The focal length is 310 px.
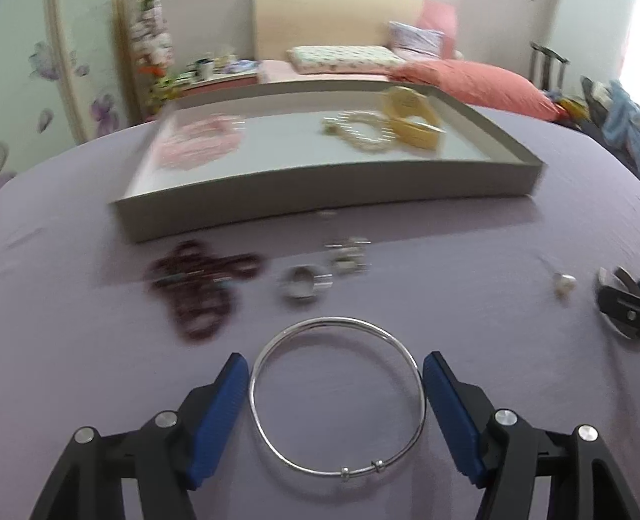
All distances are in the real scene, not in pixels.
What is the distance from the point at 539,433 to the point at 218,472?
113 millimetres

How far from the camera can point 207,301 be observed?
0.14 m

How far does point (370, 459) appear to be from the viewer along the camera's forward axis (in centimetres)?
9.7

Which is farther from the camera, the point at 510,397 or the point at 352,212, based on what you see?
the point at 352,212

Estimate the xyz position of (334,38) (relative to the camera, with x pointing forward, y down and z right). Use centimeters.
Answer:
(168.3, -151.2, 7.1)

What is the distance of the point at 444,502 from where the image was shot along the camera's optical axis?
8.3cm

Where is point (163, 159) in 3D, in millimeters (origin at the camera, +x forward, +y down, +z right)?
(238, -91, -139)

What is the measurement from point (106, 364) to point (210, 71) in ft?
6.39

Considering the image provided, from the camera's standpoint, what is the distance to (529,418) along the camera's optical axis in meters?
0.10

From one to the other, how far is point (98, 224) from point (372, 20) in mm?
2228

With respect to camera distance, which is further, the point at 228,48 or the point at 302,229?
the point at 228,48

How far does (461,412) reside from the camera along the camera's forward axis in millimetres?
74

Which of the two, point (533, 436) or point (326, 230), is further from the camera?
point (326, 230)

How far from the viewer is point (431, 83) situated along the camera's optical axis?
3.367 feet

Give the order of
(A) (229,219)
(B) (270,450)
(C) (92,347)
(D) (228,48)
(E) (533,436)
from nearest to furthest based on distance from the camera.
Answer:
(E) (533,436)
(B) (270,450)
(C) (92,347)
(A) (229,219)
(D) (228,48)

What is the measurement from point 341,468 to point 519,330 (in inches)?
4.52

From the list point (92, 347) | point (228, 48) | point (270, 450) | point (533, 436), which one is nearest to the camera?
point (533, 436)

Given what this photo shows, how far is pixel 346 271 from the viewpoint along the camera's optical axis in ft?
0.53

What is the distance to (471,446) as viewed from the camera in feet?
0.20

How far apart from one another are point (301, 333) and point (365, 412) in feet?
0.15

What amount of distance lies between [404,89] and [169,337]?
0.30 m

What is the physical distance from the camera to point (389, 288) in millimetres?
154

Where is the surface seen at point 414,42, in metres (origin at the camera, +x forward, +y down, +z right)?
(1.666, -1.534, 0.620)
